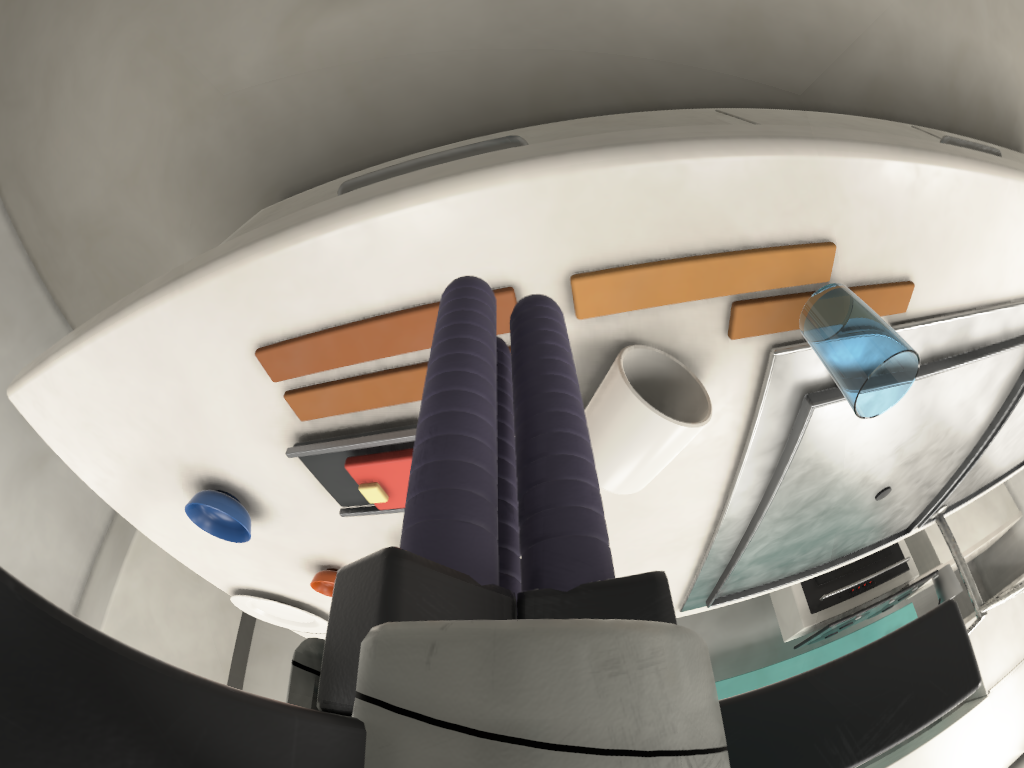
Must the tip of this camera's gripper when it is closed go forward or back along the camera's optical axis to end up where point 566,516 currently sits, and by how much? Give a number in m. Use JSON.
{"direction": "back", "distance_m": 0.067}

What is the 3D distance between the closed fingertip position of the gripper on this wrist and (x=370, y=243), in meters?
0.168

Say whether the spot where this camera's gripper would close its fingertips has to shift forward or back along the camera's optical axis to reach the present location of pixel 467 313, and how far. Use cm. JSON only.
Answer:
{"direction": "back", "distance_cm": 3.2}

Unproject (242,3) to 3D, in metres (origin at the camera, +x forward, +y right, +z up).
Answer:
(0.633, -0.705, 0.995)

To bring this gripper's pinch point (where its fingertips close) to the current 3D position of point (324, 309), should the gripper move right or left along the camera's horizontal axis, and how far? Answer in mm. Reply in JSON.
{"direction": "left", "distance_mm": 135}

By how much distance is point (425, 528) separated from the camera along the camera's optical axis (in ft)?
0.207

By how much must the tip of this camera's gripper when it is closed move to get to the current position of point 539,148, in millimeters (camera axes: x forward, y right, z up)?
(117, 23, 134)

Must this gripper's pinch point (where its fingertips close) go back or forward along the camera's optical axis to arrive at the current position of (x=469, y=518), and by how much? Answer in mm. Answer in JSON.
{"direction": "back", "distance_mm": 73}

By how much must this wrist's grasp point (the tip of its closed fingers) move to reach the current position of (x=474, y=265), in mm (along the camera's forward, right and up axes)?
(139, -20, 56)

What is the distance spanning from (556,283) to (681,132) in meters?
0.142

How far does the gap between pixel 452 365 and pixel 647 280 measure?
0.225 metres

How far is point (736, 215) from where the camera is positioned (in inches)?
9.93

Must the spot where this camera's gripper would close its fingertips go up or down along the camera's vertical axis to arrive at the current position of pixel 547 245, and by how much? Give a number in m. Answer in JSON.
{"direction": "up", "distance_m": 0.068}

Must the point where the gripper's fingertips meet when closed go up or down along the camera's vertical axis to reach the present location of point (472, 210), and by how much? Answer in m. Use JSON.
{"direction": "up", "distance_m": 0.086}

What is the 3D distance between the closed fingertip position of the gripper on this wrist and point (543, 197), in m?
0.145

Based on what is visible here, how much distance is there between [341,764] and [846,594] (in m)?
3.009

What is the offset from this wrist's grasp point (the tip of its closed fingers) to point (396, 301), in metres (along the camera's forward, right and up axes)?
(0.155, -0.078, 0.036)

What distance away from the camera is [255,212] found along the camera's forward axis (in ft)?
3.480

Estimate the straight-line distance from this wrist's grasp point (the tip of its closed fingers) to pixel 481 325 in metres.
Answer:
0.034

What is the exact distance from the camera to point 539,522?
0.239 feet
